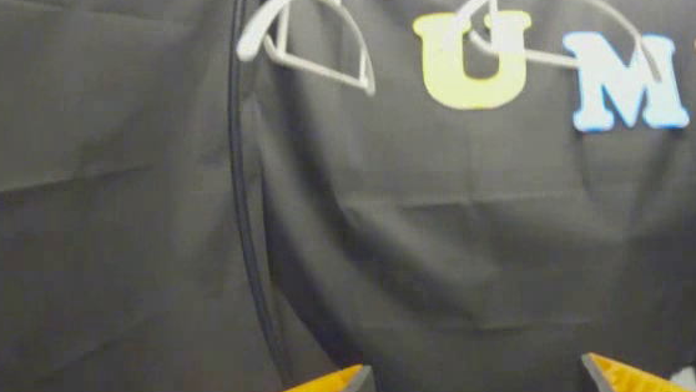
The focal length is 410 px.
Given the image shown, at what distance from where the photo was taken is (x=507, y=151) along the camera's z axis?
0.89m

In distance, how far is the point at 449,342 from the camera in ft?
3.09

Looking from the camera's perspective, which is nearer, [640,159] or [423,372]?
[640,159]

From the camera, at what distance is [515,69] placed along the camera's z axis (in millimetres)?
894

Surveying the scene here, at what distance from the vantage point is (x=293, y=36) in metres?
0.99

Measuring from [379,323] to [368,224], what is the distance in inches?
12.18

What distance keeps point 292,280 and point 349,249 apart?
0.663 ft

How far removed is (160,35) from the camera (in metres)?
0.90

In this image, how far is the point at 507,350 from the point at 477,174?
52.4 cm

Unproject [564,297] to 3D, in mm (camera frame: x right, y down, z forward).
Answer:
(519, 303, 859)

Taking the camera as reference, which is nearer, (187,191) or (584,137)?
(584,137)

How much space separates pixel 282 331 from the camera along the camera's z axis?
104.8cm

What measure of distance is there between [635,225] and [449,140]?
0.54m

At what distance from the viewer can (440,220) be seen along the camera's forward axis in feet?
3.10

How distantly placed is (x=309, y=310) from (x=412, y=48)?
83.0 centimetres

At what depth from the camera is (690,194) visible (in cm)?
76.7

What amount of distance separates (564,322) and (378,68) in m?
0.88

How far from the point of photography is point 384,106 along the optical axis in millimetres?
961

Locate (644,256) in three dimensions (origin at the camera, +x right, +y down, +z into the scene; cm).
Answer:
(74.1, 19.9, 80.8)

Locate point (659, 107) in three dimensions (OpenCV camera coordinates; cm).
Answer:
(79.9, -25.7, 78.4)
